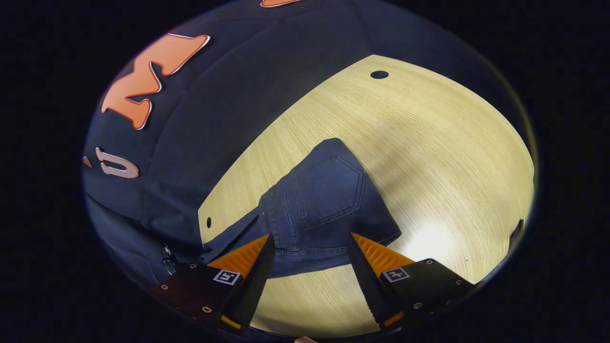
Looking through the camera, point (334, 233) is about 19 cm away.
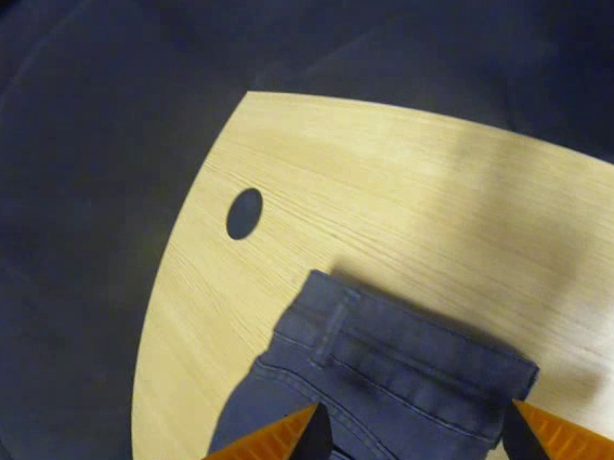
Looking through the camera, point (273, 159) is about 34 cm away.
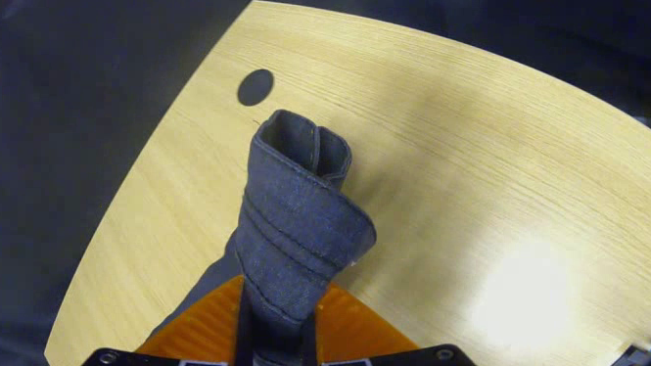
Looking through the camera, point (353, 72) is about 31 cm away.
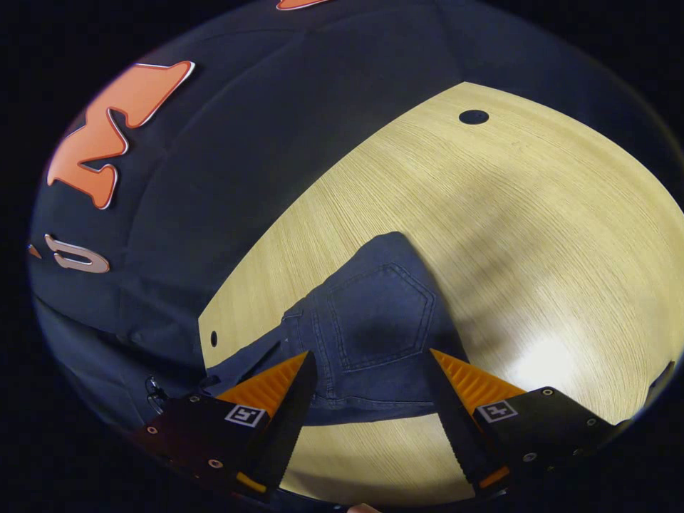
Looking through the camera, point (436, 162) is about 29 cm away.
